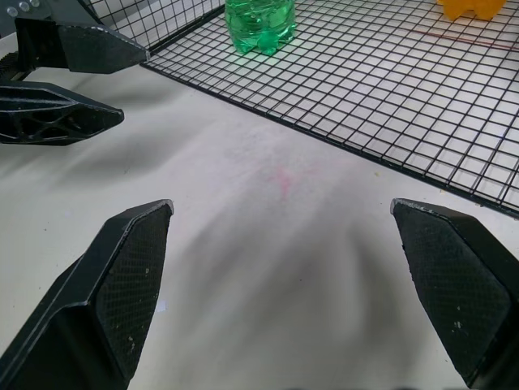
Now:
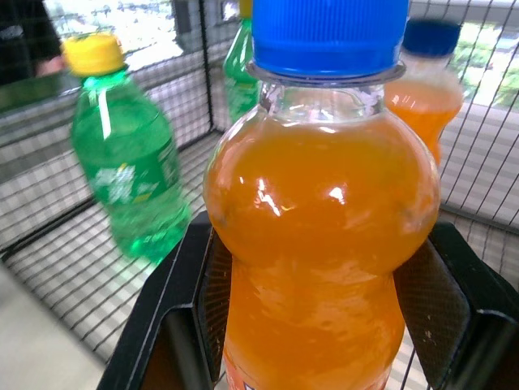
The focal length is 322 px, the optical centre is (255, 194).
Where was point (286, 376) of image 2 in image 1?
out of view
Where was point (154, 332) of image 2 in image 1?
on the gripper
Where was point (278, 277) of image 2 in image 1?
out of view
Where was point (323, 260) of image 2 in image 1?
out of view
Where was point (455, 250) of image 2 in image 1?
on the gripper
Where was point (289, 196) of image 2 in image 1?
out of view
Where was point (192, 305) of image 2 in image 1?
on the gripper
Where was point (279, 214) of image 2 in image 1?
out of view
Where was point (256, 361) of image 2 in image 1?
out of view
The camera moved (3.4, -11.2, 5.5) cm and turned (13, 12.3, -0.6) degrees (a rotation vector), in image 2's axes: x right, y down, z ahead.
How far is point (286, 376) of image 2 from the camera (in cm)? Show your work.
Match in image 1: out of view, so can't triangulate
Depth ~ 8.9 cm
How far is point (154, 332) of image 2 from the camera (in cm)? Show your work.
Match in image 1: it moves with the camera, so can't triangulate
Depth ~ 5.7 cm
